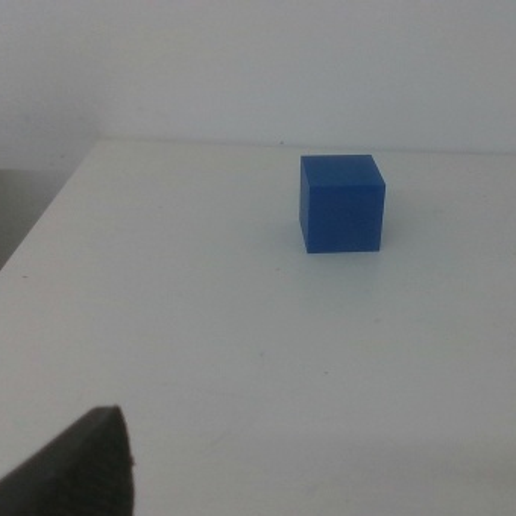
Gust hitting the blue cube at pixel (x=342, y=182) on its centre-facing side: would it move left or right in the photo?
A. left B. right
B.

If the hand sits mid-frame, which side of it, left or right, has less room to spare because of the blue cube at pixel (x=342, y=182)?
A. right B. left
A.

